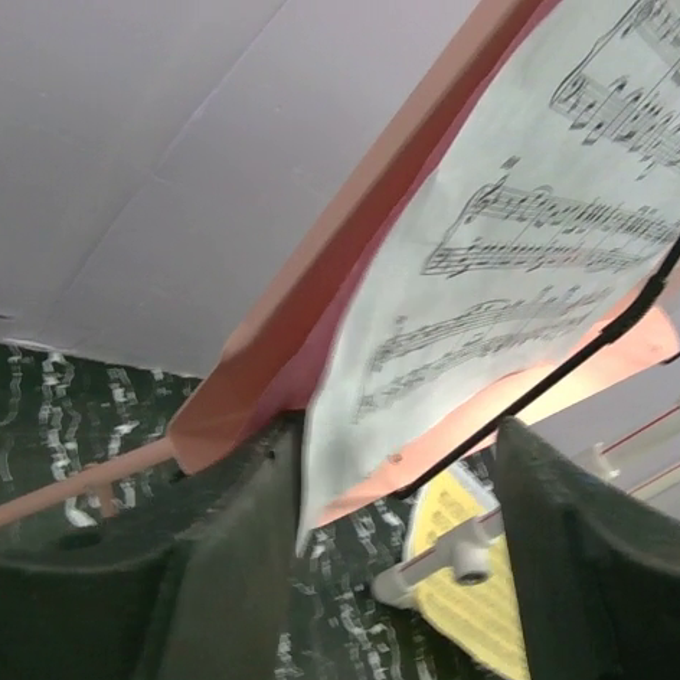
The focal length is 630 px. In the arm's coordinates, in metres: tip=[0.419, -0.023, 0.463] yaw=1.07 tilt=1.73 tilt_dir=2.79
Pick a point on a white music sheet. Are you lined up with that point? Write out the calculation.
White music sheet: at (543, 215)
Going straight down, the gripper lands at: (341, 468)
Offset right in the picture ≈ -0.002 m
Offset up in the picture ≈ 0.029 m
Picture right, in the arm's axes = (cos(yaw), sin(yaw)) = (cos(1.07), sin(1.07)) = (0.480, 0.877)
Picture up, in the arm's axes = (-sin(yaw), cos(yaw)) = (-0.877, 0.480)
Move = offset right × picture right + offset up × picture up = -0.002 × (0.480, 0.877) + 0.029 × (-0.877, 0.480) = (-0.026, 0.012) m
New position = tip + move = (0.419, -0.023) + (-0.026, 0.012) = (0.393, -0.011) m
Length of the move = √((-0.026)² + 0.012²) = 0.029 m
Lined up (within 0.02 m)? 0.029 ≥ 0.02, so no
